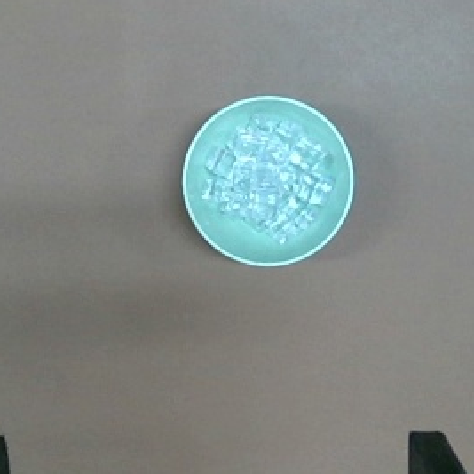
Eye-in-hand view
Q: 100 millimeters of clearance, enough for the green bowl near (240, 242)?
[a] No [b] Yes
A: a
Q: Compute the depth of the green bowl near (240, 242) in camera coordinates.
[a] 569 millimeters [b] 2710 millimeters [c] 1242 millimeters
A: a
